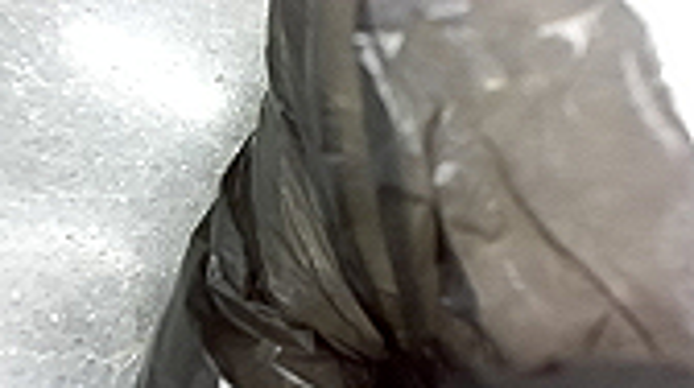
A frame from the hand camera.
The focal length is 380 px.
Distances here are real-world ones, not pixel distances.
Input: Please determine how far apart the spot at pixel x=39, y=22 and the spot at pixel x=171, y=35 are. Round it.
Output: around 2 in
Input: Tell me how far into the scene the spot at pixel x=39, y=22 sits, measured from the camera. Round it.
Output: around 5 in
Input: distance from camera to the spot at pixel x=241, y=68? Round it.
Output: around 6 in
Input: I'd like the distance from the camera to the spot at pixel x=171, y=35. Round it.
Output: around 6 in
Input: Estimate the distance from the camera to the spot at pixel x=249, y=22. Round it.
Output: around 7 in
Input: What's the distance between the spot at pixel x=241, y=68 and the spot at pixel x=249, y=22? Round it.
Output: around 1 in
